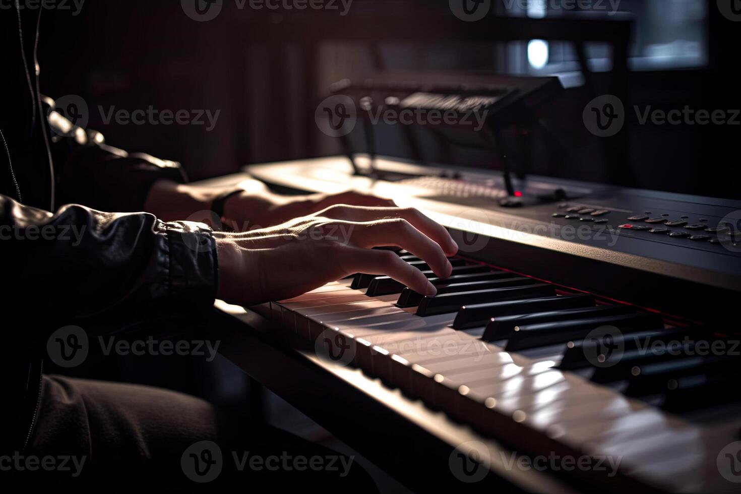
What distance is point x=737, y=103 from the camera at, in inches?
roughly 29.5 in
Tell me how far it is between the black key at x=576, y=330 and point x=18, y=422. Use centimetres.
roughly 36.0 cm
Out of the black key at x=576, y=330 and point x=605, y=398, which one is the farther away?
the black key at x=576, y=330
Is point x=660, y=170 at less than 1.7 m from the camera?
yes
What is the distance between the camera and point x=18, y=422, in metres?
roughly 0.636 m
